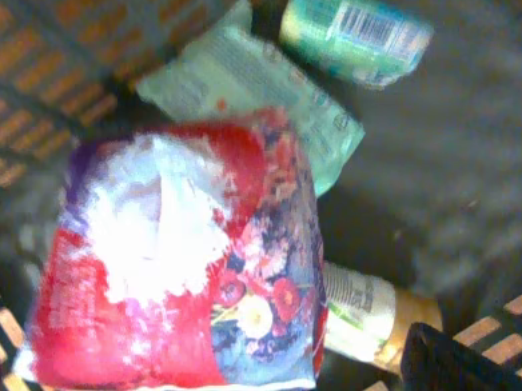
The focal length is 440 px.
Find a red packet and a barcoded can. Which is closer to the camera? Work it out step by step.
Red packet: pixel (178, 263), depth ≈ 16.9 cm
Barcoded can: pixel (357, 28), depth ≈ 22.5 cm
Comparison: 16.9 < 22.5
Answer: red packet
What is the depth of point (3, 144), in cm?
23.5
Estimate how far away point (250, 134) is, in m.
0.188
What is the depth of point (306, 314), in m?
0.160
